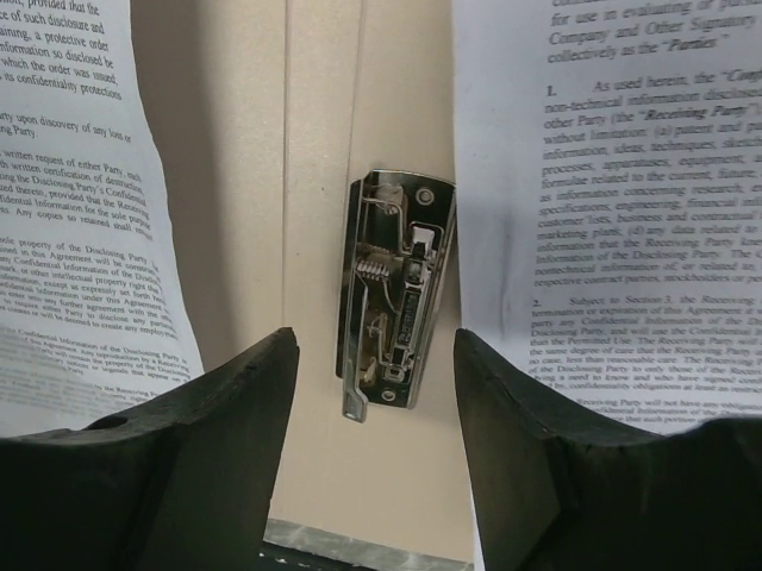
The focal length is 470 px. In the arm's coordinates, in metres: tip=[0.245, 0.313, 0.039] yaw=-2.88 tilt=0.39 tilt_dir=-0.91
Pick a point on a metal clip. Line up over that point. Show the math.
Metal clip: pixel (393, 299)
Going straight down, the gripper lands at: (386, 302)
Error right in the image ≈ 0.002 m
Error up in the image ≈ 0.001 m
Image right, in the arm's axes = (cos(yaw), sin(yaw)) = (cos(-2.88), sin(-2.88)) = (-0.966, -0.259)
Image up, in the arm's axes = (-sin(yaw), cos(yaw)) = (0.259, -0.966)
Move = error right * image right + error up * image up = 0.002 * (-0.966, -0.259) + 0.001 * (0.259, -0.966) = (-0.002, -0.001) m
Target = tip + move = (0.245, 0.313) + (-0.002, -0.001) = (0.243, 0.312) m
Length of the move = sqrt((-0.002)^2 + (-0.001)^2) = 0.002 m
Lined up to begin with (within 0.02 m)? 0.002 < 0.02, so yes
